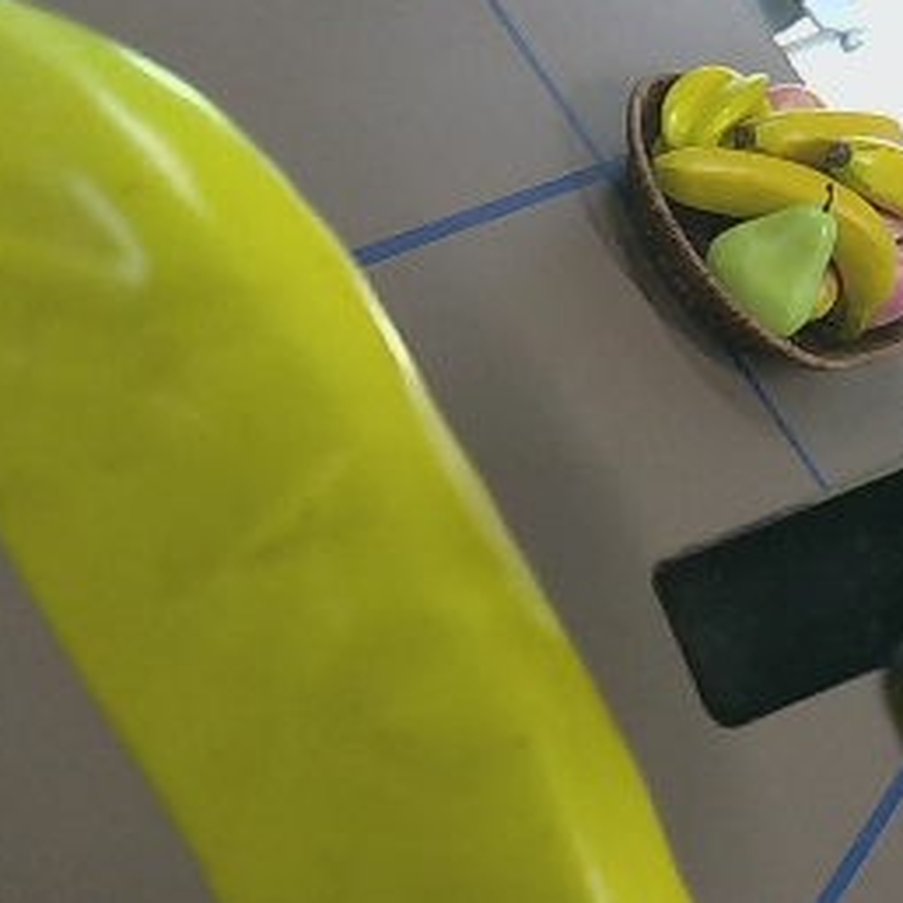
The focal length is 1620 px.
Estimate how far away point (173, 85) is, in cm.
14.7
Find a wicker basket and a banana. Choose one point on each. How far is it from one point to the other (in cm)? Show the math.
Wicker basket: at (677, 232), depth ~ 98.4 cm
Banana: at (257, 540), depth ~ 13.6 cm
Offset across the image ~ 20.6 cm
Depth offset = 98.4 - 13.6 = 84.8 cm
Distance = sqrt(offset across the image**2 + depth offset**2) = sqrt(20.6**2 + 84.8**2) = 87.3 cm
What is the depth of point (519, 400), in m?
0.847
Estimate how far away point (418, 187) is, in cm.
87.8
